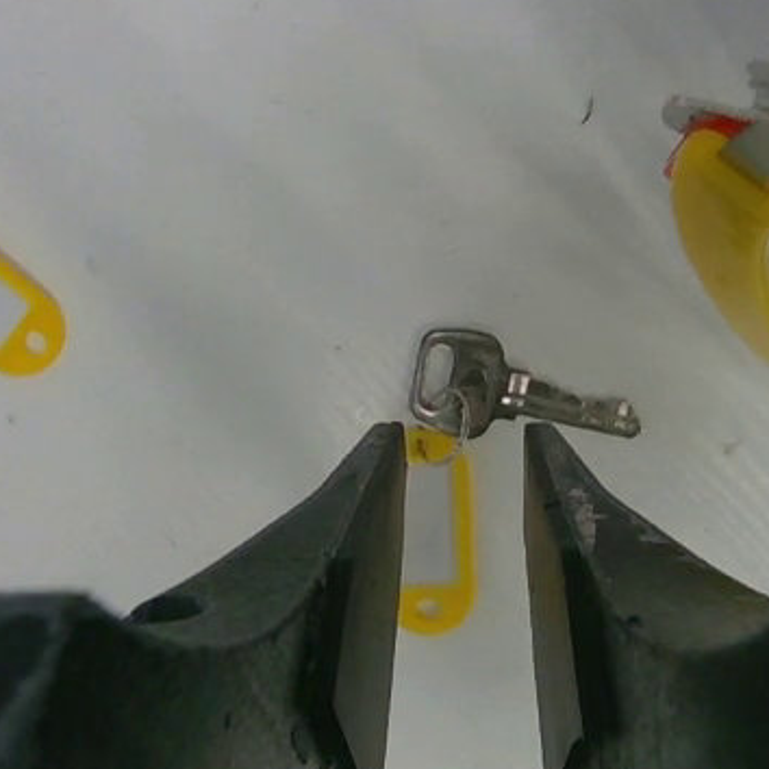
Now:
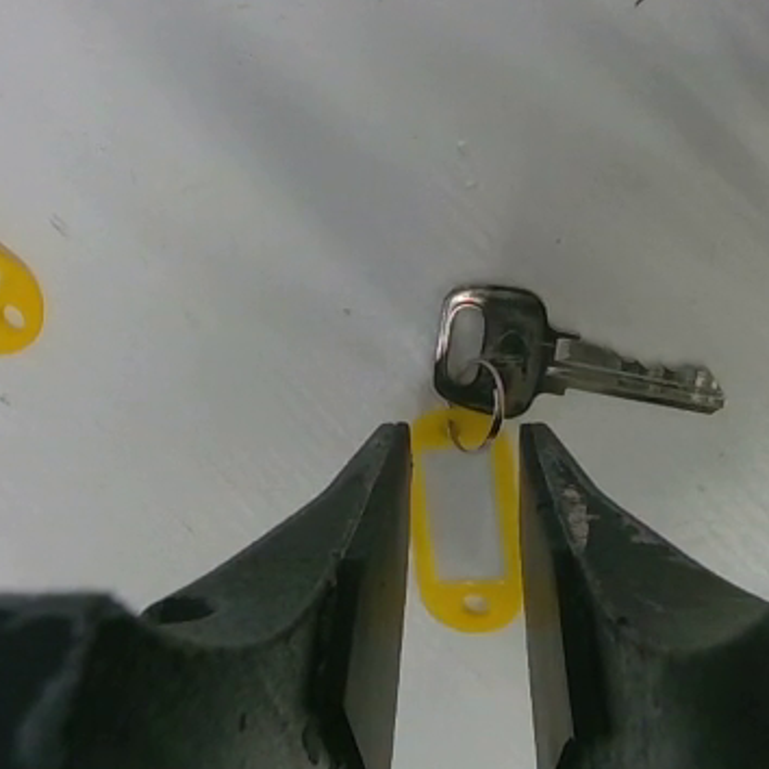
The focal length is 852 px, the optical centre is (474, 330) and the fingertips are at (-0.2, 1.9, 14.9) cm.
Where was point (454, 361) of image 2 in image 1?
[427, 389]
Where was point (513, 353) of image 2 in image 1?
[475, 385]
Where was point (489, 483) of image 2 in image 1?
[449, 495]
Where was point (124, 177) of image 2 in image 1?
[155, 228]
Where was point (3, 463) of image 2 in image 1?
[0, 479]
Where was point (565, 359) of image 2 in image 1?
[517, 391]
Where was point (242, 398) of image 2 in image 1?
[237, 421]
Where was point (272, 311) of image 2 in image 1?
[273, 345]
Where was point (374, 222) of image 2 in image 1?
[367, 275]
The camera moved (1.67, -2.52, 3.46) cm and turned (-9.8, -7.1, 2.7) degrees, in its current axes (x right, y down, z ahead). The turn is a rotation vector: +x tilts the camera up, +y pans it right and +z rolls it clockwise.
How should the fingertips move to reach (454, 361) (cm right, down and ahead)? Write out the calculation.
Same point in image 1: (427, 389)
Lens distortion: small
Corrected for the turn = (427, 389) rotated by (9.8, 7.1, -2.7) degrees = (532, 242)
Disparity in y = 242 − 361 = -119 px
Pixels from centre = 242 − 330 = -88 px
Depth = (focal length × move down − pixels from centre × move ahead) ÷ disparity = (852 × (-2.52) − (-88) × 3.46) ÷ (-119) = (-2147.04 − (-304.48)) ÷ (-119) = -1842.56 ÷ (-119) = 15.5 cm
Right of the camera = (x − centre x) × depth ÷ focal length = (454 − 474) × 15.5 ÷ 852 = -0.4 cm
Down from the camera = (y − centre y) × depth ÷ focal length = (361 − 330) × 15.5 ÷ 852 = 0.6 cm
Offset = (right, down, depth) − fingertips = (-0.4, 0.6, 15.5) − (-0.2, 1.9, 14.9) = (-0.2, -1.3, 0.6) cm
Would the fingertips close on that exact spot? maybe
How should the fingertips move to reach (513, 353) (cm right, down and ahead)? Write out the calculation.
Same point in image 1: (475, 385)
Lens distortion: small
Corrected for the turn = (475, 385) rotated by (9.8, 7.1, -2.7) degrees = (581, 236)
Disparity in y = 236 − 353 = -117 px
Pixels from centre = 236 − 330 = -94 px
Depth = (focal length × move down − pixels from centre × move ahead) ÷ disparity = (852 × (-2.52) − (-94) × 3.46) ÷ (-117) = (-2147.04 − (-325.24)) ÷ (-117) = -1821.8 ÷ (-117) = 15.6 cm
Right of the camera = (x − centre x) × depth ÷ focal length = (513 − 474) × 15.6 ÷ 852 = 0.7 cm
Down from the camera = (y − centre y) × depth ÷ focal length = (353 − 330) × 15.6 ÷ 852 = 0.4 cm
Offset = (right, down, depth) − fingertips = (0.7, 0.4, 15.6) − (-0.2, 1.9, 14.9) = (0.9, -1.5, 0.7) cm
Would the fingertips close on that exact spot? no
